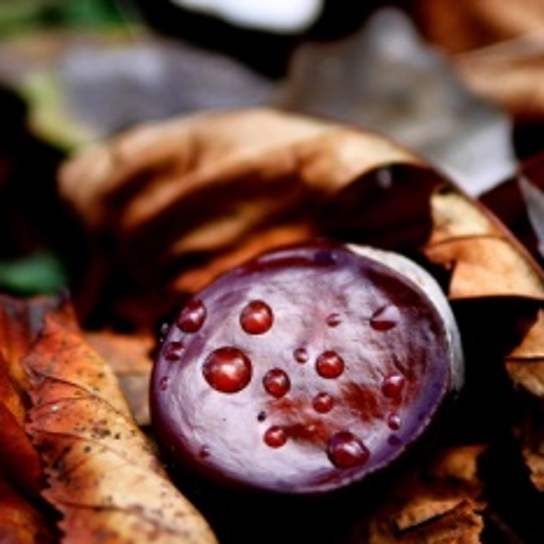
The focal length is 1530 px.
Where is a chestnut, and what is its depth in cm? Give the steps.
Position in the image: (305, 368)
Edges: (154, 421), (452, 317)
Span in pixels = √((452 − 154)² + (421 − 317)²) = 316 px
Actual span ≈ 3.0 cm
Distance = focal length × actual span ÷ span in pixels = 1530 × 3.0 ÷ 316 = 14.5 cm
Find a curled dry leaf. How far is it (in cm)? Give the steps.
Position in the image: (270, 203)
Edges: (66, 198), (526, 254)
Span in pixels = √((526 − 66)² + (254 − 198)²) = 463 px
Actual span ≈ 5.2 cm
Distance = focal length × actual span ÷ span in pixels = 1530 × 5.2 ÷ 463 = 17.2 cm
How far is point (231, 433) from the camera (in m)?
0.14
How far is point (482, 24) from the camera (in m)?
0.22
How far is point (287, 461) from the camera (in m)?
0.14
